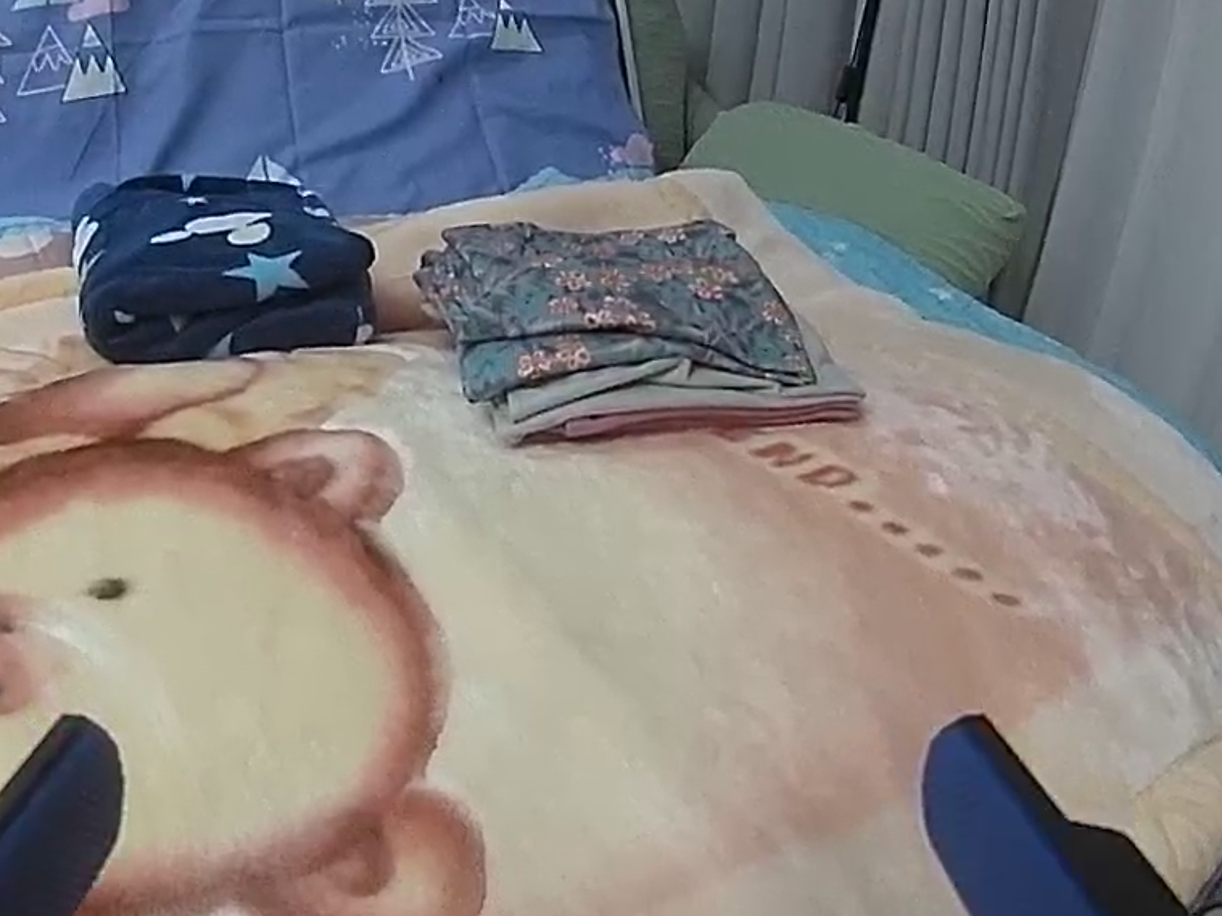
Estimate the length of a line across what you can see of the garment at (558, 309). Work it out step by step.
True span: about 22.1 cm
Endpoints: (438, 315), (781, 298)
Apparent span = sqrt((781 - 438)^2 + (315 - 298)^2) = 343 px
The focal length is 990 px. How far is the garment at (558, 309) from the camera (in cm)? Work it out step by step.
Distance from the camera = focal length * true span / apparent span = 990 * 22.1 / 343 = 63.8 cm
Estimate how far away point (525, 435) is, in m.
0.55
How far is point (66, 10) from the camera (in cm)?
110.8
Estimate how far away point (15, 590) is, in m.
0.41
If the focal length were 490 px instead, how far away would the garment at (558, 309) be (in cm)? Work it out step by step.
Distance from the camera = focal length * true span / apparent span = 490 * 22.1 / 343 = 31.6 cm
